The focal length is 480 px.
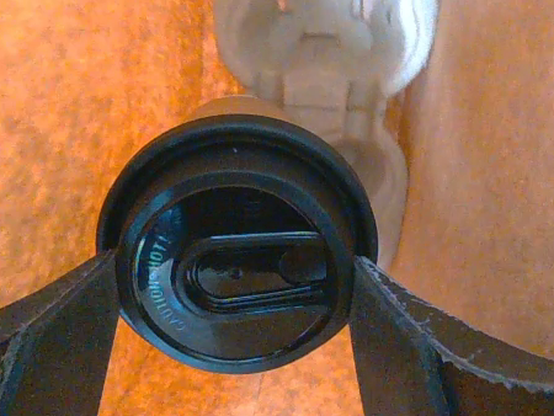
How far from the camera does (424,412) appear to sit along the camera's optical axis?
7.9cm

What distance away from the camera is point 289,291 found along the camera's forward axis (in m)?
0.142

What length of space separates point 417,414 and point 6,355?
0.067 meters

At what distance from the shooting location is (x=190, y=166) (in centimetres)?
13.2

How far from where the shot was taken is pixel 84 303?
0.353 ft

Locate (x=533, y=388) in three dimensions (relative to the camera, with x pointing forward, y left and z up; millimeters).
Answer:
(49, -25, -18)

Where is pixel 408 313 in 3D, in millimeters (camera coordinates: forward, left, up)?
(96, -25, -20)

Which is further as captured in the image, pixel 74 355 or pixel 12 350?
pixel 74 355

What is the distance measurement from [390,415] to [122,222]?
93 mm

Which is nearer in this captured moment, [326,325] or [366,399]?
[366,399]

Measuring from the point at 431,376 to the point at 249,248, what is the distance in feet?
0.237

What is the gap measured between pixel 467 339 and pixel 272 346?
7.5 centimetres

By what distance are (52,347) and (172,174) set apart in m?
0.057

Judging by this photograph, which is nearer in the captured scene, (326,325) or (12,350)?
(12,350)

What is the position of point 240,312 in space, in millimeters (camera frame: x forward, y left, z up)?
(143, 11, -30)

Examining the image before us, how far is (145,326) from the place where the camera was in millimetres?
143

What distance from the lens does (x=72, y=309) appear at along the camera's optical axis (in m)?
0.100

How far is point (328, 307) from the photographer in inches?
5.62

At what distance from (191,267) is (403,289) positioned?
0.062 meters

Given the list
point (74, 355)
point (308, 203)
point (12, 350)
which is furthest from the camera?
point (308, 203)

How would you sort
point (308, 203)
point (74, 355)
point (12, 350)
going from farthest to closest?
point (308, 203) → point (74, 355) → point (12, 350)

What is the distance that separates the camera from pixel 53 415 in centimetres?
9.3

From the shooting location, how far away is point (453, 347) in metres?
0.079
